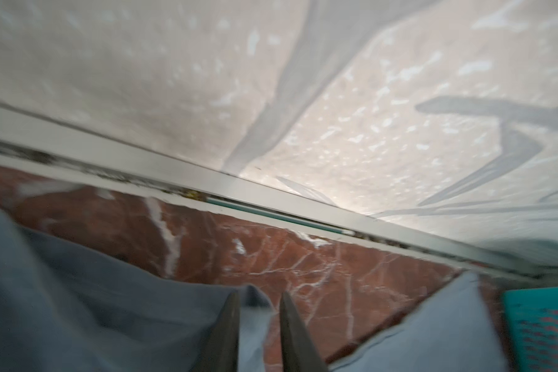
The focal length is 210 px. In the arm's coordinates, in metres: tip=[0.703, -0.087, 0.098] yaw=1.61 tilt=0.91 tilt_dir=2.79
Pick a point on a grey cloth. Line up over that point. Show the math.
Grey cloth: pixel (445, 337)
Going straight down, the gripper lands at: (215, 291)
Gap right in the picture: about 0.298 m
Gap up in the picture: about -0.064 m
Picture right, in the arm's axes = (cos(yaw), sin(yaw)) = (cos(1.61), sin(1.61)) = (-0.039, 0.999)
Picture up, in the arm's axes = (-sin(yaw), cos(yaw)) = (-0.999, -0.039)
Move = gap right * picture right + gap up * picture up = 0.298 * (-0.039, 0.999) + (-0.064) * (-0.999, -0.039) = (0.052, 0.300) m
Goal = tip + move = (0.703, -0.087) + (0.052, 0.300) = (0.755, 0.213) m
Length of the move = sqrt(0.052^2 + 0.300^2) = 0.304 m
Already lined up (within 0.02 m)? 0.304 >= 0.02, so no
